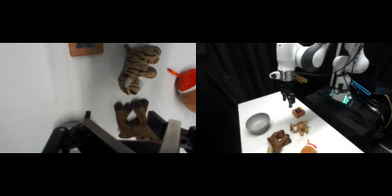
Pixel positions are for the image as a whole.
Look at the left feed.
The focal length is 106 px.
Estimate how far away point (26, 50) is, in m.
0.31
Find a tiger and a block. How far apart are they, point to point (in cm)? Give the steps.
Tiger: at (137, 66), depth ≈ 27.6 cm
Block: at (86, 48), depth ≈ 27.7 cm
Difference across the image ≈ 14.2 cm
Depth difference = 27.7 - 27.6 = 0.1 cm
Distance = √(difference across the image² + depth difference²) = √(14.2² + 0.1²) = 14.2 cm
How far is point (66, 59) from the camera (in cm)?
32.0
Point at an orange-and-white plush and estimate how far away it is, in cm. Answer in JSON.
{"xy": [188, 85], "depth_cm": 30.0}
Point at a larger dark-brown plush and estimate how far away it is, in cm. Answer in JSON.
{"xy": [131, 120], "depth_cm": 39.1}
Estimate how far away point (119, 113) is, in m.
0.36
